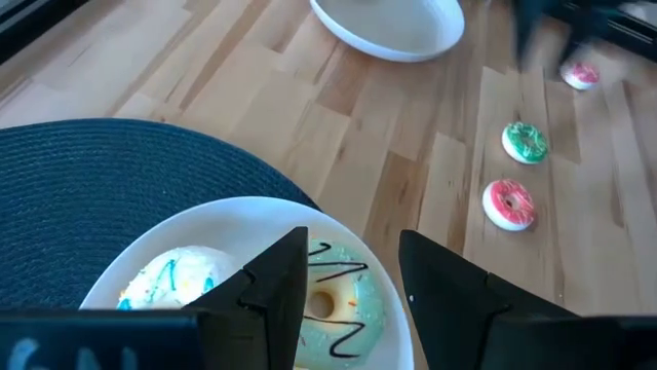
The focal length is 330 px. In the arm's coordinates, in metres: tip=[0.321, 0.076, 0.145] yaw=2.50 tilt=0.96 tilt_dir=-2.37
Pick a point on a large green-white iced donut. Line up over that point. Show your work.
Large green-white iced donut: pixel (339, 337)
Going straight down, the gripper lands at: (300, 331)
Error right in the picture ≈ 0.020 m
Error up in the picture ≈ -0.008 m
Picture right, in the arm's axes = (cos(yaw), sin(yaw)) = (cos(2.50), sin(2.50)) = (-0.801, 0.598)
Picture up, in the arm's axes = (-sin(yaw), cos(yaw)) = (-0.598, -0.801)
Move = error right × picture right + error up × picture up = 0.020 × (-0.801, 0.598) + (-0.008) × (-0.598, -0.801) = (-0.011, 0.018) m
Target = tip + move = (0.321, 0.076) + (-0.011, 0.018) = (0.310, 0.094) m
Length of the move = √((-0.011)² + 0.018²) = 0.021 m
Lined up to begin with (within 0.02 m)? 0.021 ≥ 0.02, so no
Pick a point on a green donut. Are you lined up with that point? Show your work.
Green donut: pixel (526, 137)
Going straight down, the gripper lands at: (300, 331)
Error right in the picture ≈ 0.228 m
Error up in the picture ≈ 0.198 m
Picture right, in the arm's axes = (cos(yaw), sin(yaw)) = (cos(2.50), sin(2.50)) = (-0.801, 0.598)
Picture up, in the arm's axes = (-sin(yaw), cos(yaw)) = (-0.598, -0.801)
Move = error right × picture right + error up × picture up = 0.228 × (-0.801, 0.598) + 0.198 × (-0.598, -0.801) = (-0.301, -0.022) m
Target = tip + move = (0.321, 0.076) + (-0.301, -0.022) = (0.020, 0.054) m
Length of the move = √((-0.301)² + (-0.022)²) = 0.302 m
Lined up (within 0.02 m)? 0.302 ≥ 0.02, so no
